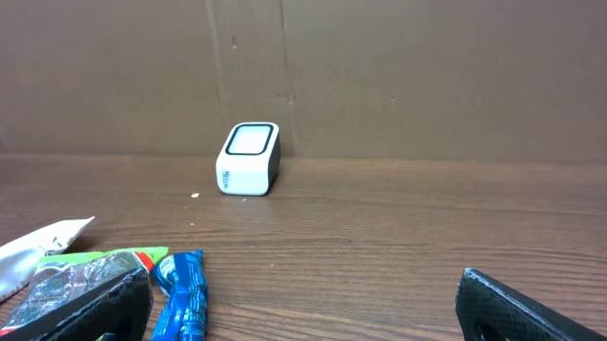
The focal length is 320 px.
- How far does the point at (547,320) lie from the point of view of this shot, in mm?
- The z-distance from the camera to the point at (547,320) is 64 millimetres.
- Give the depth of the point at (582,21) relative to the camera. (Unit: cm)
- Along the camera's viewing axis, the point at (582,21) is 48 centimetres out.
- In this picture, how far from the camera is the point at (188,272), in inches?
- The point at (188,272) appears at a camera distance of 12 inches.
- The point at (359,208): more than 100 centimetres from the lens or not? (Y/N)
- N
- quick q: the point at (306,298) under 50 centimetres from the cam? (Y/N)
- Y
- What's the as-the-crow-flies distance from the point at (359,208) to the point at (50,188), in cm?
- Taking depth into account, the point at (359,208) and the point at (50,188) are 59 centimetres apart.
